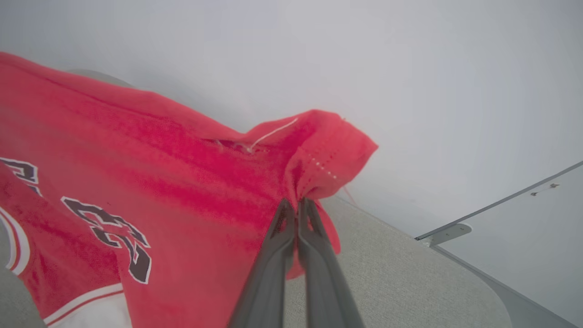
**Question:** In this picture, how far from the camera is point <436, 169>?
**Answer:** 47.3cm

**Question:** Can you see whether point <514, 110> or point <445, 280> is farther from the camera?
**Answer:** point <445, 280>

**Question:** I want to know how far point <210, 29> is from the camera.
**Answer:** 44.6cm

